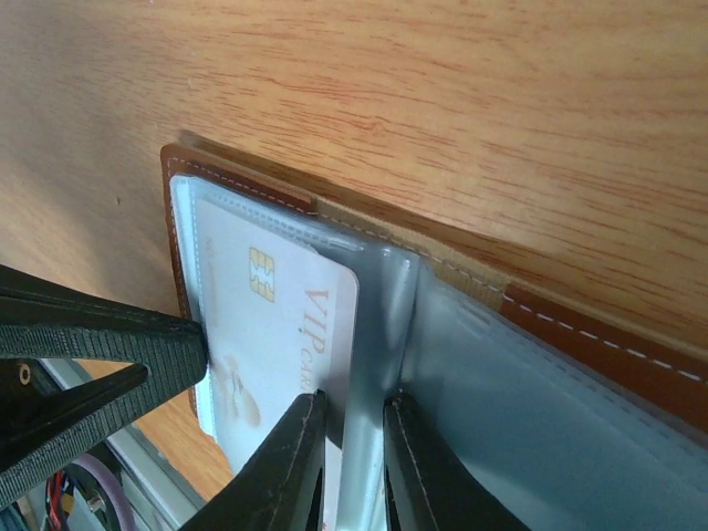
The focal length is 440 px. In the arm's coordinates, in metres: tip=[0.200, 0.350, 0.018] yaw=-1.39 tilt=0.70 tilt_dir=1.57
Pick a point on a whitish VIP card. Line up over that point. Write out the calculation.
Whitish VIP card: pixel (277, 301)
Going straight down, the gripper lands at: (353, 416)
Gap right in the picture ≈ -0.021 m
Gap up in the picture ≈ 0.023 m
Picture right, in the arm's axes = (cos(yaw), sin(yaw)) = (cos(-1.39), sin(-1.39)) = (0.180, -0.984)
Picture up, in the arm's axes = (-sin(yaw), cos(yaw)) = (0.984, 0.180)
Move = gap right × picture right + gap up × picture up = -0.021 × (0.180, -0.984) + 0.023 × (0.984, 0.180) = (0.019, 0.025) m
Goal = tip + move = (0.200, 0.350) + (0.019, 0.025) = (0.219, 0.375) m
Length of the move = √(0.019² + 0.025²) = 0.031 m
Already lined up (within 0.02 m)? 0.031 ≥ 0.02, so no
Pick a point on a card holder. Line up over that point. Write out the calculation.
Card holder: pixel (544, 430)
Going straight down, the gripper lands at: (353, 416)
Gap right in the picture ≈ 0.037 m
Gap up in the picture ≈ 0.014 m (measured in the arm's xy plane; from this camera angle, the point appears below the landing spot)
Picture right, in the arm's axes = (cos(yaw), sin(yaw)) = (cos(-1.39), sin(-1.39)) = (0.180, -0.984)
Picture up, in the arm's axes = (-sin(yaw), cos(yaw)) = (0.984, 0.180)
Move = gap right × picture right + gap up × picture up = 0.037 × (0.180, -0.984) + 0.014 × (0.984, 0.180) = (0.020, -0.034) m
Goal = tip + move = (0.200, 0.350) + (0.020, -0.034) = (0.220, 0.316) m
Length of the move = √(0.020² + (-0.034)²) = 0.039 m
Already lined up (within 0.02 m)? 0.039 ≥ 0.02, so no
